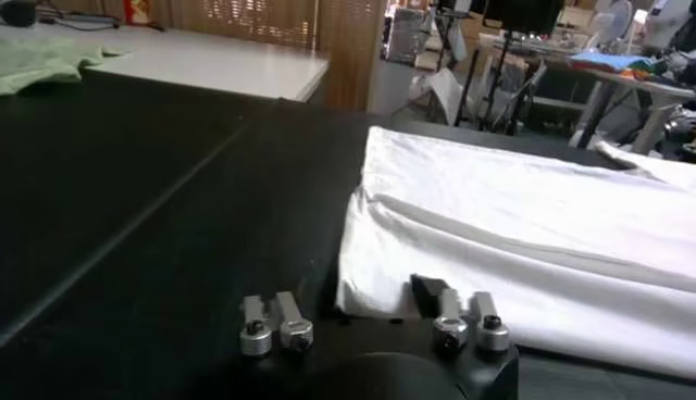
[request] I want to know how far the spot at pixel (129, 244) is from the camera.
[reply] 25.2 centimeters
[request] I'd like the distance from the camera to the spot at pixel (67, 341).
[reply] 18.4 centimeters
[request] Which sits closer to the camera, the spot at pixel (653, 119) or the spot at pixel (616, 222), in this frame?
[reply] the spot at pixel (616, 222)
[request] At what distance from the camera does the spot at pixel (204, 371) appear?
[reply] 18.0 centimeters
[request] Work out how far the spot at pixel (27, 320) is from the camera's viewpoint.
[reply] 19.1 centimeters
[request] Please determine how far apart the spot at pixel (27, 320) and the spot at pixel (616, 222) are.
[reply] 47.1 centimeters
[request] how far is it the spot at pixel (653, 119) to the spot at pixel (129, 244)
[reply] 197.4 centimeters
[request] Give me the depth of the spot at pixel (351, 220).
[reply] 29.3 centimeters
